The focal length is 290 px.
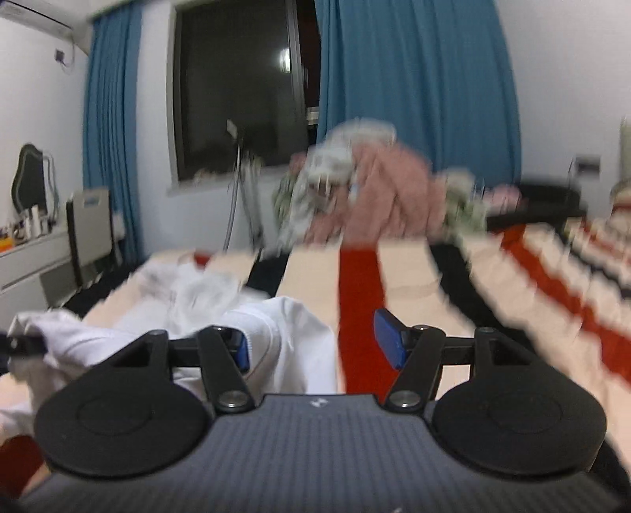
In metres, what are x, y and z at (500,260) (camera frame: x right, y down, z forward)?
(0.402, 0.034, 0.573)

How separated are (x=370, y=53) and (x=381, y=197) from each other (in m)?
1.063

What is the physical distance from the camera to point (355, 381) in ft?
0.994

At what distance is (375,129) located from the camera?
136.0cm

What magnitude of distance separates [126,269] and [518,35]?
247.8 cm

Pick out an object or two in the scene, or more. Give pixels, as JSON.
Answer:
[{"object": "white garment", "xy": [284, 336]}]

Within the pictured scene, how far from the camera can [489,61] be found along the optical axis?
1491mm

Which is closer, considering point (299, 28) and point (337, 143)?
point (337, 143)

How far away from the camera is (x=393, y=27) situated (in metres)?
1.463

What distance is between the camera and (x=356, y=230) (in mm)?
1160

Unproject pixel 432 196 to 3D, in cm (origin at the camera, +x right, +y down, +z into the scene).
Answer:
(49.2, -21.7, 122.1)

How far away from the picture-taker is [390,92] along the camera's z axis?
5.244 feet

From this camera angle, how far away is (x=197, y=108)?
1760 mm

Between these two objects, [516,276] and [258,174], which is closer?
[516,276]

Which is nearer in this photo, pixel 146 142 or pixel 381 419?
pixel 381 419

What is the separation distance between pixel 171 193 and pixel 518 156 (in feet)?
7.963

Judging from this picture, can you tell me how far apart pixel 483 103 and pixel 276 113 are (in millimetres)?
1397

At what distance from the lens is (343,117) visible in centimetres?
163.1
